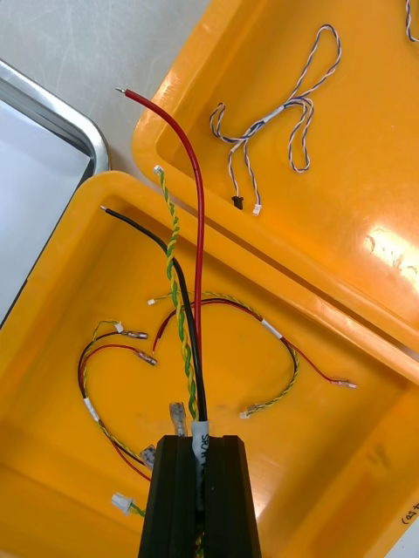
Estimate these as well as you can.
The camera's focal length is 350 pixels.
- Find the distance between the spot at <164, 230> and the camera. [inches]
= 11.1
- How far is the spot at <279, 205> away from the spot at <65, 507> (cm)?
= 33.6
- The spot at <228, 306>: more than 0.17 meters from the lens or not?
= yes
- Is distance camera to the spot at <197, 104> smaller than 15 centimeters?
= no
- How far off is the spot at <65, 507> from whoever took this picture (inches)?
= 12.5
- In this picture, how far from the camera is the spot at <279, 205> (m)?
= 0.285
